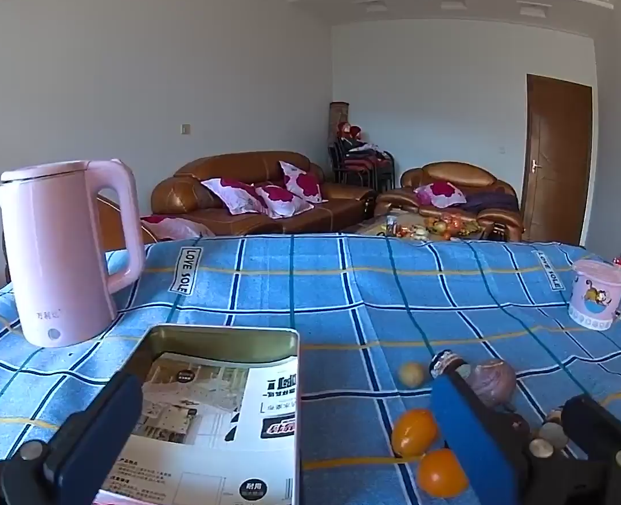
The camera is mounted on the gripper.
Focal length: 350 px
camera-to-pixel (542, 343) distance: 0.36 m.
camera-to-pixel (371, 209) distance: 3.66 m.
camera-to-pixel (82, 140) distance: 1.90 m.
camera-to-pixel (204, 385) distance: 0.30 m.
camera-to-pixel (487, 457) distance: 0.07 m.
